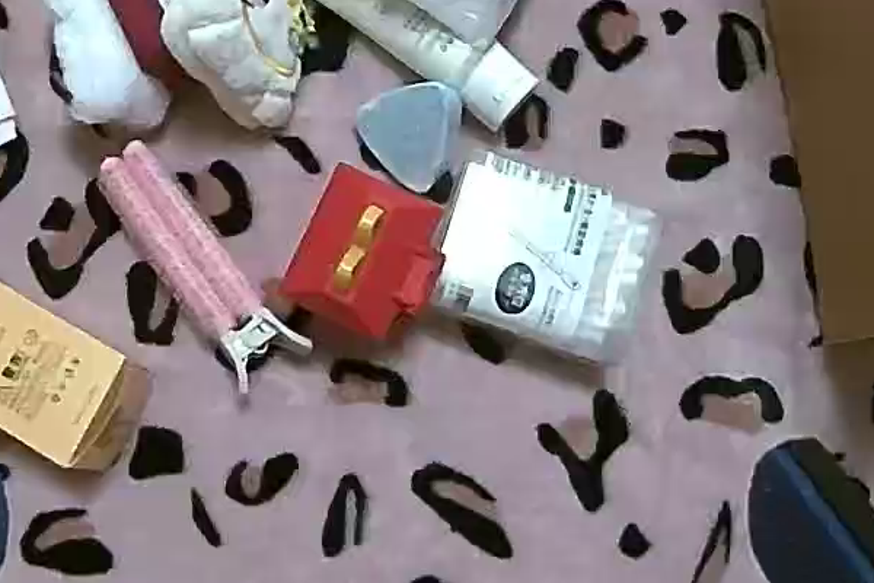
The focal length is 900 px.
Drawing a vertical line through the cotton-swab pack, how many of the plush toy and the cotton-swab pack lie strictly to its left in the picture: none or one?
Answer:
one
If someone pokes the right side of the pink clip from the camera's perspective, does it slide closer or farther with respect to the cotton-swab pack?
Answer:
farther
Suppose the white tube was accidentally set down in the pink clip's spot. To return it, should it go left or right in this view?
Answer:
right
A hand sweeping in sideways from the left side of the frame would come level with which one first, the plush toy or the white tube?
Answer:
the plush toy
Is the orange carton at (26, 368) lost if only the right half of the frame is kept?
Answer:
yes
